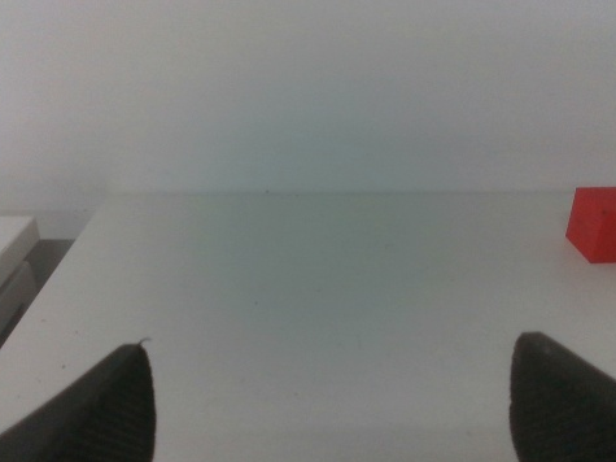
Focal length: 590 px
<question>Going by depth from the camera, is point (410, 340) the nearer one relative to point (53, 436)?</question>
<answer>No.</answer>
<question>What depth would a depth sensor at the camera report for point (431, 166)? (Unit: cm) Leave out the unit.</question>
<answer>64.8</answer>
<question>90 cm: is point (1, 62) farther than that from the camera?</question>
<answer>No.</answer>
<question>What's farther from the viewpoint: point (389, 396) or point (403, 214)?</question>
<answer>point (403, 214)</answer>
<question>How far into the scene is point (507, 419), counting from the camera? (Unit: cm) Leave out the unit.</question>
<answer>35.4</answer>
